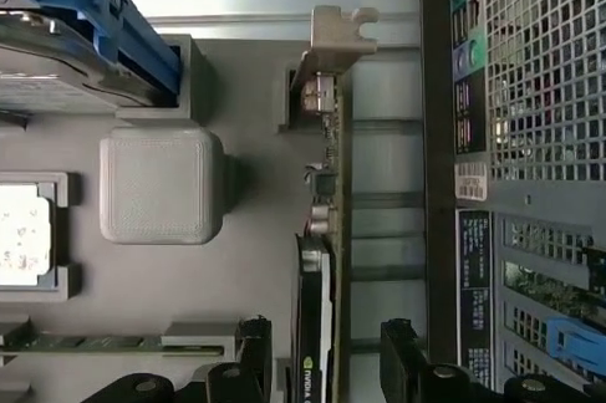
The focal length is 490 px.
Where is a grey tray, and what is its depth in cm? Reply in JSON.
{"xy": [253, 105], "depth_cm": 26.1}
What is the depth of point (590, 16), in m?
0.14
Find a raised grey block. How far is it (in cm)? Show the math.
Pixel: (161, 185)
Endpoints: (100, 182), (223, 182)
Size in pixels = 223 - 100 = 123 px
Actual size ~ 3.0 cm
Distance = focal length * actual size / size in pixels = 490 * 3.0 / 123 = 12.0 cm
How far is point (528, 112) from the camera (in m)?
0.18
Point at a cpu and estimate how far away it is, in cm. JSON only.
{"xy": [9, 235], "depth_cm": 24.1}
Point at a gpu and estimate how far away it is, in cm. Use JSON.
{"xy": [320, 255], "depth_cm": 18.6}
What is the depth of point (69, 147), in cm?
25.7
